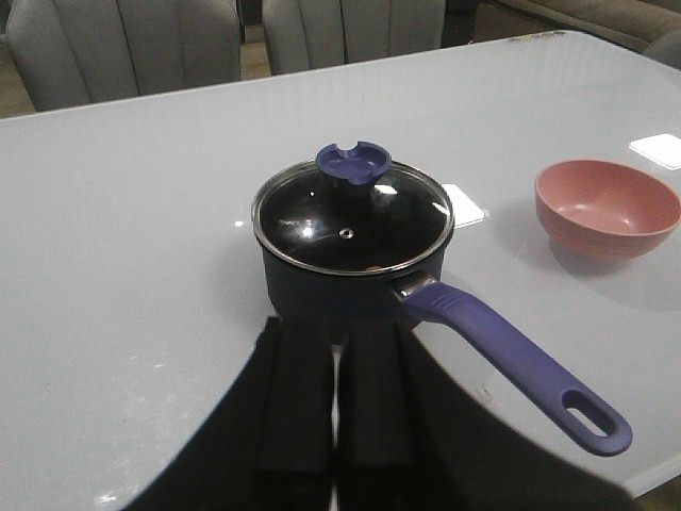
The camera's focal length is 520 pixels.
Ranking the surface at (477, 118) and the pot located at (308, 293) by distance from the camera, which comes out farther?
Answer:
The surface at (477, 118).
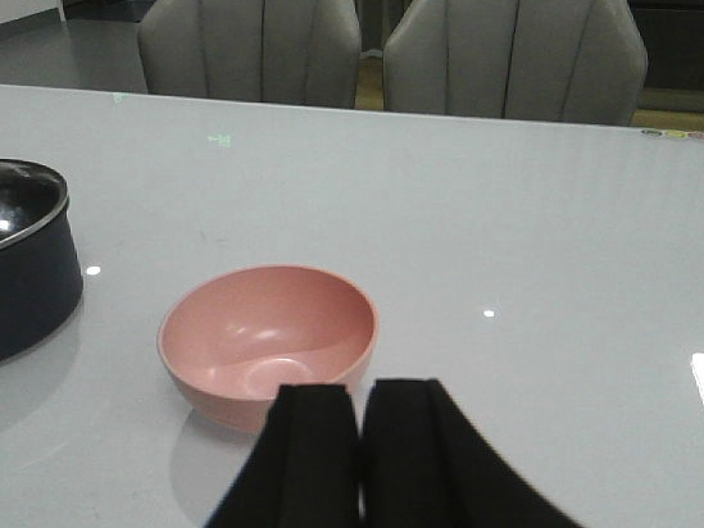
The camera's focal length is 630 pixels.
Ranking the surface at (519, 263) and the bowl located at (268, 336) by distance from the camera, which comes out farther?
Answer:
The surface at (519, 263).
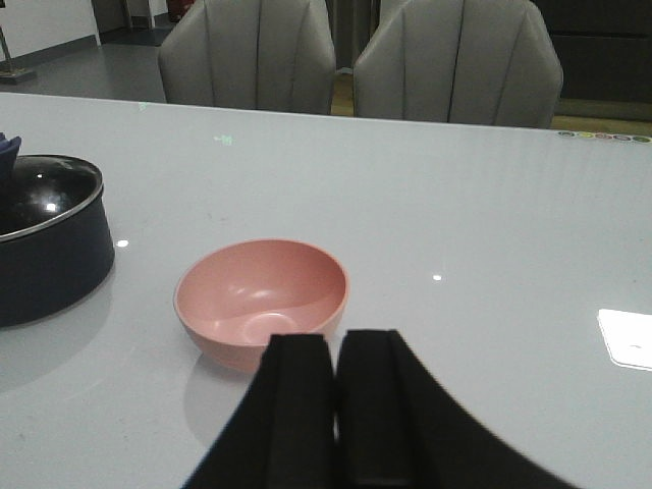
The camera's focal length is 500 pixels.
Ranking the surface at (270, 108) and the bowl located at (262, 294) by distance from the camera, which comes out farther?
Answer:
The surface at (270, 108).
